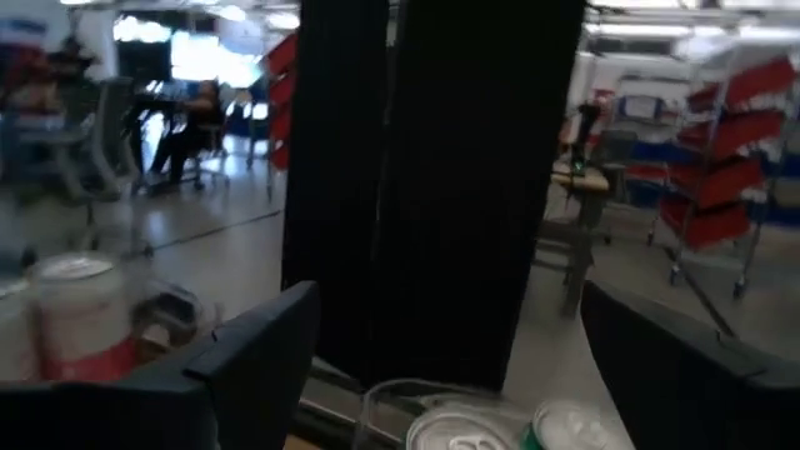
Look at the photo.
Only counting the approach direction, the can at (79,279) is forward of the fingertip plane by 7.2 in.
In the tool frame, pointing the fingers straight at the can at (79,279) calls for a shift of 10.4 in left and 3.7 in down.
